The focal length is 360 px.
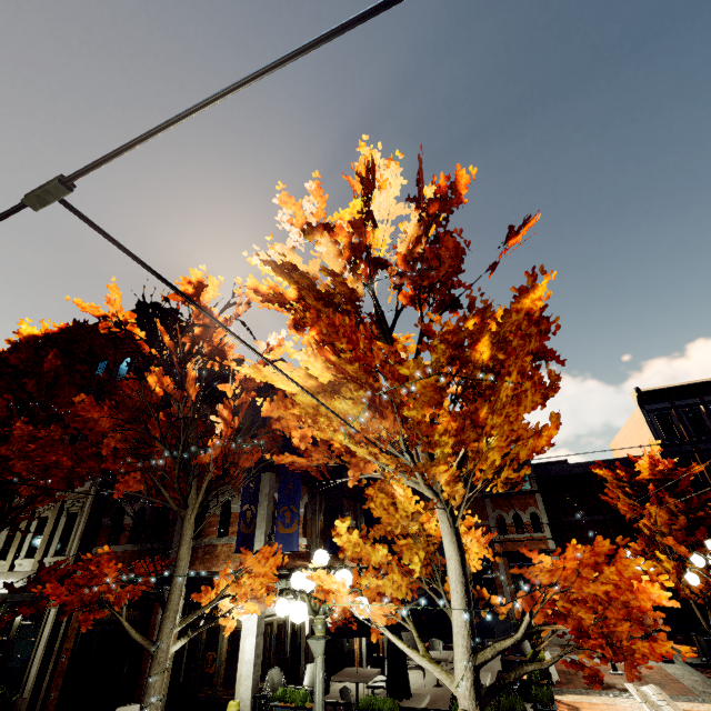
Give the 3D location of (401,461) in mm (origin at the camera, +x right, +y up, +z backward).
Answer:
(663, -1526, -5113)

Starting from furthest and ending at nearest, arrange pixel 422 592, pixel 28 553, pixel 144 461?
pixel 422 592
pixel 28 553
pixel 144 461

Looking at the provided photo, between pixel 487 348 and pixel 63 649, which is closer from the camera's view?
pixel 487 348

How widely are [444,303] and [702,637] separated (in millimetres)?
18421

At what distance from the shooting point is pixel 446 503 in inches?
196

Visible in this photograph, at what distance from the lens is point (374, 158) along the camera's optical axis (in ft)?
20.9

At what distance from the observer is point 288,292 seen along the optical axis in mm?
5492

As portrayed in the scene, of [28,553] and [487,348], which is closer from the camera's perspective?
[487,348]

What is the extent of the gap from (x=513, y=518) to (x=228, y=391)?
2068cm

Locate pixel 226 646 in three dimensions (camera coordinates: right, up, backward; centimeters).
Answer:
(-335, -753, -921)

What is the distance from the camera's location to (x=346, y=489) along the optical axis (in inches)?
624

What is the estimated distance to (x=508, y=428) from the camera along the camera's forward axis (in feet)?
15.5

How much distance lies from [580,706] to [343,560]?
810cm

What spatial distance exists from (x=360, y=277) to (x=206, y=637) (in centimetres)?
1045

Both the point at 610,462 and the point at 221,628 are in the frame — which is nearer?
the point at 221,628

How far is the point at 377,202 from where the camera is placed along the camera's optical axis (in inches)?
256

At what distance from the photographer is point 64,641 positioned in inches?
427

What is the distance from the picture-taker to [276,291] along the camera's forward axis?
5332mm

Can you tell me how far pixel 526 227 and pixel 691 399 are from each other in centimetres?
2790

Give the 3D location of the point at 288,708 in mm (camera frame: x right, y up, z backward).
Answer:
(-1421, -7457, -7516)

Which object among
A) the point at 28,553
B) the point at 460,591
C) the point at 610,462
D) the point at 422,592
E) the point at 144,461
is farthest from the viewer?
the point at 610,462

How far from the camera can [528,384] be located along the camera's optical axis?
15.1 ft

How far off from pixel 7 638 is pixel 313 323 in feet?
50.9
